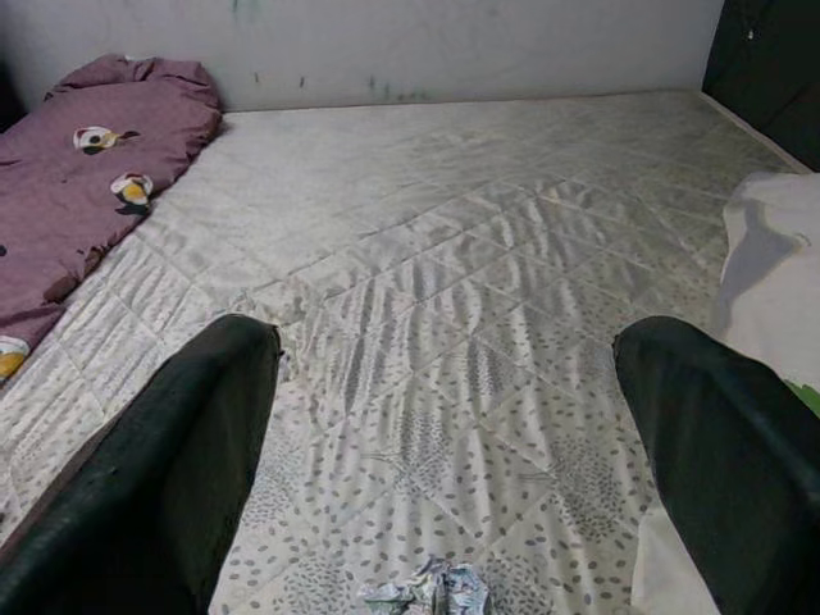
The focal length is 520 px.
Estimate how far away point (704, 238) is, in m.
0.80
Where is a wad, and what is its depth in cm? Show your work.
Pixel: (428, 592)
Opposite edges: (363, 586), (487, 586)
Size in pixels = 487 − 363 = 124 px
True size ≈ 9.8 cm
Depth = focal length × true size ÷ size in pixels = 520 × 9.8 ÷ 124 = 41.1 cm
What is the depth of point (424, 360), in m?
0.63
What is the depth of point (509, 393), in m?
0.58
